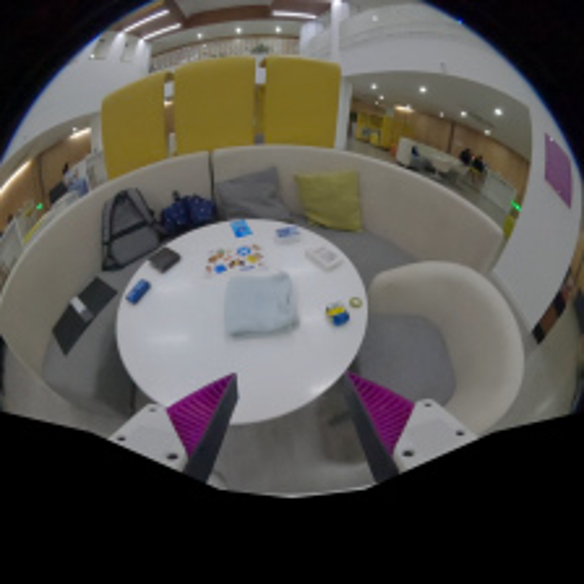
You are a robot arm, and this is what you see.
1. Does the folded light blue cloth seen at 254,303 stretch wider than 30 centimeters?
nope
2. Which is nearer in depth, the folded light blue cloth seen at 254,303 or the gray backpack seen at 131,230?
the folded light blue cloth
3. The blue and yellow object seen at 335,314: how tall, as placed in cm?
I'd say 3.0 centimeters.
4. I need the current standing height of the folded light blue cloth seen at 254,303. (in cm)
I'd say 2.2 centimeters.
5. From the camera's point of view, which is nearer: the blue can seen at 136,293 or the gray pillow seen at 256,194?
The blue can.
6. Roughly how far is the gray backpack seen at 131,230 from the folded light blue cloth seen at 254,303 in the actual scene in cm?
roughly 105.9 centimeters
